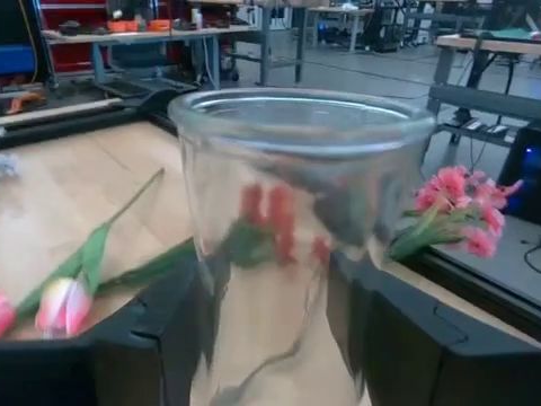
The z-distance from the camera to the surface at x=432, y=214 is 14 inches.
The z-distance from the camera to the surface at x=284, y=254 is 3 inches.
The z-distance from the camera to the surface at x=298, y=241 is 3 inches.
